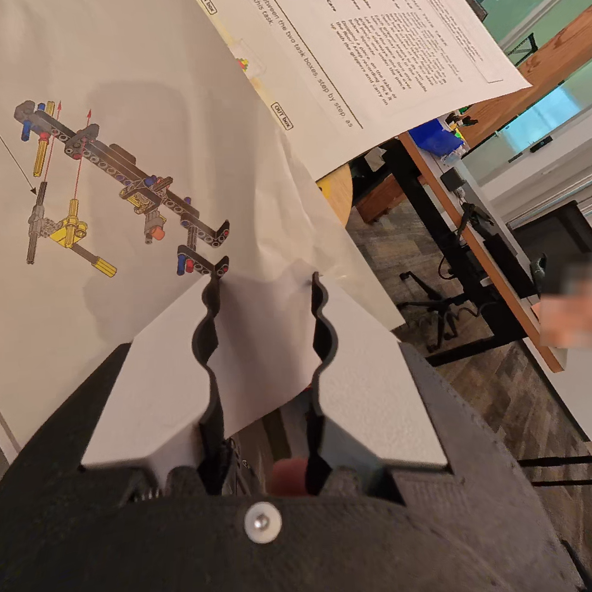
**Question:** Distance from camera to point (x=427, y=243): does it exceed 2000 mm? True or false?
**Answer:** True.

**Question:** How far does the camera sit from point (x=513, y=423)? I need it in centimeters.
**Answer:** About 274.8 cm.

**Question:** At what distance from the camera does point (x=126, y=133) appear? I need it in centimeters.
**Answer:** About 15.0 cm.

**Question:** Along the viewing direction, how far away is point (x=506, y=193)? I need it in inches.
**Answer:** About 126.6 in.

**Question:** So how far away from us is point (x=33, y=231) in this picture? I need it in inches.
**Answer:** About 5.5 in.

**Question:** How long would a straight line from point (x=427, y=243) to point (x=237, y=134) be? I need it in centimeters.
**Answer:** About 362.1 cm.

